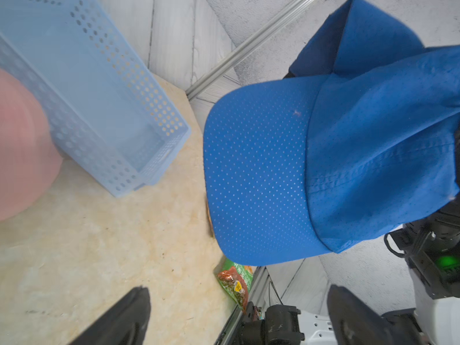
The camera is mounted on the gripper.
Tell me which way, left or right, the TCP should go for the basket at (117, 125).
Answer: Left
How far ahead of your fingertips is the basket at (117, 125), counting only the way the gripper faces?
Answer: 344 mm
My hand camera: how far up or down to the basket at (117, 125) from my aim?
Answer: Up 6 mm
